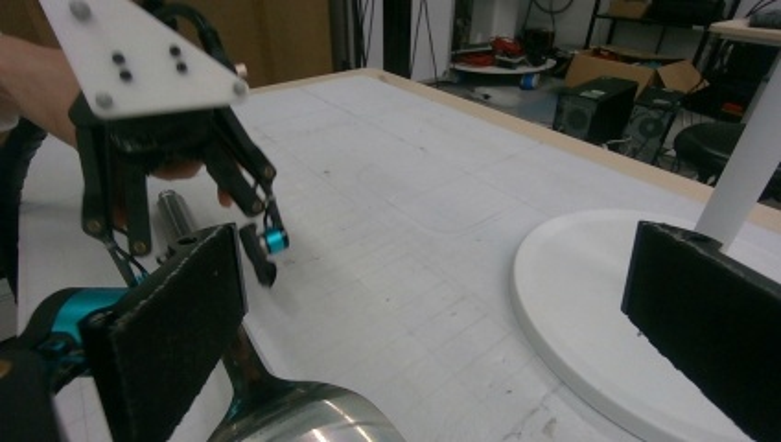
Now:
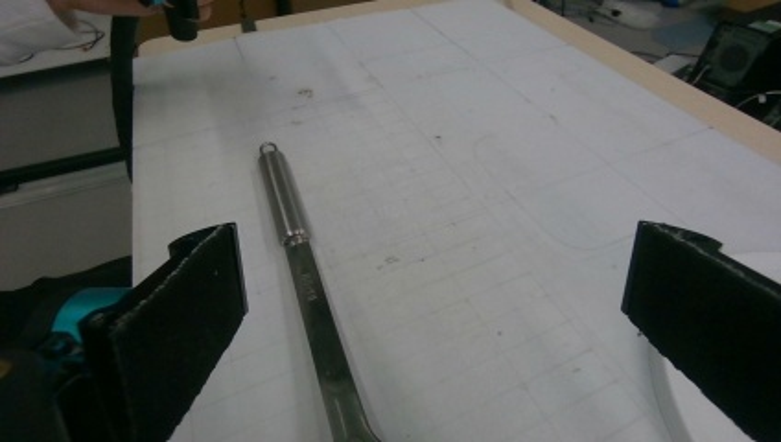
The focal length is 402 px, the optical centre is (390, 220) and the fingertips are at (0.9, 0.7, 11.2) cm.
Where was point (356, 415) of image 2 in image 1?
[258, 371]
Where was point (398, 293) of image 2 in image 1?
[296, 285]
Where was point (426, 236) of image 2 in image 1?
[319, 241]
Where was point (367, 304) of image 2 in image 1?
[268, 298]
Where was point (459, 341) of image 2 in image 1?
[353, 311]
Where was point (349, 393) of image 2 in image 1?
[252, 359]
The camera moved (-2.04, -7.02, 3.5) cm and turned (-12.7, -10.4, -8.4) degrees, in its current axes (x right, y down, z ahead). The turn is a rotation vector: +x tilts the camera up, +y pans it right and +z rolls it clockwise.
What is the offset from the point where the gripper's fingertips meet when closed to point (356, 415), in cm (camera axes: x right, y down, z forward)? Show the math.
In image 1: (258, 371)
Lens distortion: small
Corrected for the turn = (258, 371) rotated by (12.7, 10.4, 8.4) degrees = (327, 258)
Shift in y = 258 − 415 = -157 px
Pixels from centre = 258 − 220 = 38 px
Depth = (focal length × move down − pixels from centre × move ahead) ÷ shift = (402 × (-7.02) − 38 × 3.5) ÷ (-157) = (-2822.04 − 133) ÷ (-157) = -2955.04 ÷ (-157) = 18.8 cm
Right of the camera = (x − centre x) × depth ÷ focal length = (356 − 390) × 18.8 ÷ 402 = -1.6 cm
Down from the camera = (y − centre y) × depth ÷ focal length = (415 − 220) × 18.8 ÷ 402 = 9.1 cm
From the fingertips = (right, down, depth) − fingertips = (-1.6, 9.1, 18.8) − (0.9, 0.7, 11.2) = (-2.5, 8.4, 7.6) cm
Is that point where the fingertips would close? no
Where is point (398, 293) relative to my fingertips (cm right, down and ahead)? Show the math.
In image 1: (296, 285)
Lens distortion: small
Corrected for the turn = (296, 285) rotated by (12.7, 10.4, 8.4) degrees = (369, 186)
Shift in y = 186 − 293 = -107 px
Pixels from centre = 186 − 220 = -34 px
Depth = (focal length × move down − pixels from centre × move ahead) ÷ shift = (402 × (-7.02) − (-34) × 3.5) ÷ (-107) = (-2822.04 − (-119)) ÷ (-107) = -2703.04 ÷ (-107) = 25.3 cm
Right of the camera = (x − centre x) × depth ÷ focal length = (398 − 390) × 25.3 ÷ 402 = 0.5 cm
Down from the camera = (y − centre y) × depth ÷ focal length = (293 − 220) × 25.3 ÷ 402 = 4.6 cm
From the fingertips = (right, down, depth) − fingertips = (0.5, 4.6, 25.3) − (0.9, 0.7, 11.2) = (-0.4, 3.9, 14.1) cm
Is that point where the fingertips would close? no
